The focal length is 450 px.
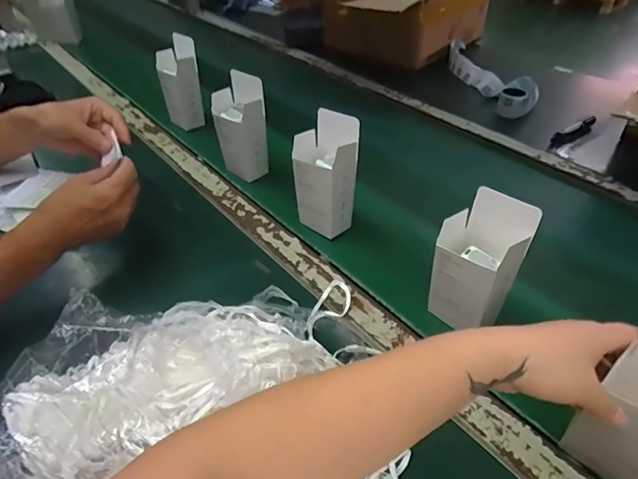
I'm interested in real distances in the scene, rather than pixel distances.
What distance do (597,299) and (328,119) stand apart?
0.471 m

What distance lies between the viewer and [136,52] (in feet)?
3.462

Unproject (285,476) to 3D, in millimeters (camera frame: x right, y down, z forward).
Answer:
(-20, 139, 267)

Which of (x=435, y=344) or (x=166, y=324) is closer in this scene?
(x=435, y=344)

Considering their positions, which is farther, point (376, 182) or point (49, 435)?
point (376, 182)

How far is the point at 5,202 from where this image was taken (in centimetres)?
63.6

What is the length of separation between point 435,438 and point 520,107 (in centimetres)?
60.4

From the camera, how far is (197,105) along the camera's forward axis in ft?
2.719

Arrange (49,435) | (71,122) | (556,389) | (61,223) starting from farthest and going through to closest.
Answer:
(71,122), (61,223), (49,435), (556,389)

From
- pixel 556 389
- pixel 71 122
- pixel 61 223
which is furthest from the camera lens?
pixel 71 122

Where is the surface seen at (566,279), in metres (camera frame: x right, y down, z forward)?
(0.369, 0.060, 0.675)

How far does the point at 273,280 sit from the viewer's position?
56.2cm

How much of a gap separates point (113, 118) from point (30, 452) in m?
0.416

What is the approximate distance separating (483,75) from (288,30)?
58.2cm

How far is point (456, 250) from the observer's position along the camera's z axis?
444 mm

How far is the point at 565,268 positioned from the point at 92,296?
63.9cm

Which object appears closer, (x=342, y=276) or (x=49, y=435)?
(x=49, y=435)

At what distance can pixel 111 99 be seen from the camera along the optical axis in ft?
3.027

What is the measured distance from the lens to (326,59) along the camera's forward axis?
1110 mm

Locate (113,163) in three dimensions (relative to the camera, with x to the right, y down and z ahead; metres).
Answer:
(-0.258, -0.095, 0.569)

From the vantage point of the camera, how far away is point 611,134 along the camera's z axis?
0.781 meters

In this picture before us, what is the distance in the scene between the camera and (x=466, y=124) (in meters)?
0.824

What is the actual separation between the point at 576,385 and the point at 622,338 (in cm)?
5.4
